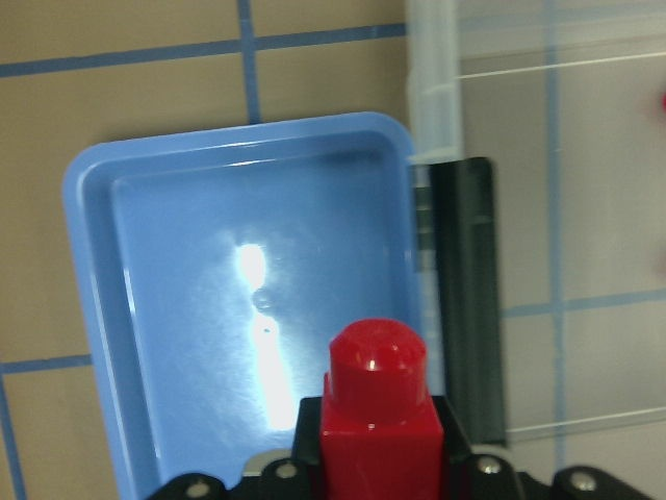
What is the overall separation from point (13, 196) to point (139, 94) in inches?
5.20

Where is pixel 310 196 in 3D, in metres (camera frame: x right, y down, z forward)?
(-0.021, -0.046, 0.395)

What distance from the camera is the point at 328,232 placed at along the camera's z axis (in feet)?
1.315

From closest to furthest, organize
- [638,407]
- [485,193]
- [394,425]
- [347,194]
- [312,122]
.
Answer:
[394,425], [485,193], [312,122], [347,194], [638,407]

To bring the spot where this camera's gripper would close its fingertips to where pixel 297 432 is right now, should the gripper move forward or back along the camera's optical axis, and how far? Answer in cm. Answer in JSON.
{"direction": "back", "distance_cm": 2.7}

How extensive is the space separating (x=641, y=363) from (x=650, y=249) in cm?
10.1

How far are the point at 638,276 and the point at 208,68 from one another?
39.7 centimetres

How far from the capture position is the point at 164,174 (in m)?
0.388

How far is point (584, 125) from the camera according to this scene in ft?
1.288

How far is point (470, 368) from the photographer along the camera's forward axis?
9.44 inches

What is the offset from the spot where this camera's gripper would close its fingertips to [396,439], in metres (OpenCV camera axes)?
(0.003, -0.009, -0.035)

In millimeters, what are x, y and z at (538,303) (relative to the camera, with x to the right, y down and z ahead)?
(173, 44, 413)

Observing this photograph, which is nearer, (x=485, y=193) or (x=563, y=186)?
(x=485, y=193)

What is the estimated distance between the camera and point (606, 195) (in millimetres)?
402

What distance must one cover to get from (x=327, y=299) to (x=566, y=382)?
0.735 feet

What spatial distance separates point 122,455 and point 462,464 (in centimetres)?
36.3

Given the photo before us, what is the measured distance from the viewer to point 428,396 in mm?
139

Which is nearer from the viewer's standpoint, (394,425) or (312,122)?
(394,425)

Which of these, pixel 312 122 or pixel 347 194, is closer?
pixel 312 122

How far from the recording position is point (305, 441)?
0.420ft

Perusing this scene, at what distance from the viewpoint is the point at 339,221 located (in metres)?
0.400

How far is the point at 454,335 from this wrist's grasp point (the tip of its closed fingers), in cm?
8.9

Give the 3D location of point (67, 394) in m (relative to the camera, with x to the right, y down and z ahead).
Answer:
(-0.230, 0.122, 0.412)

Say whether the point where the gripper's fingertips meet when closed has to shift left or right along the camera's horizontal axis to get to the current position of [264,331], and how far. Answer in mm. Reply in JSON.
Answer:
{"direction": "left", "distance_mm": 73}

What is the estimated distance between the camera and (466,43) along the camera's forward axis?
380 mm

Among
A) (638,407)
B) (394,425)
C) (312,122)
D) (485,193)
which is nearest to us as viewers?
(394,425)

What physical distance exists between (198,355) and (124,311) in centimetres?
7.0
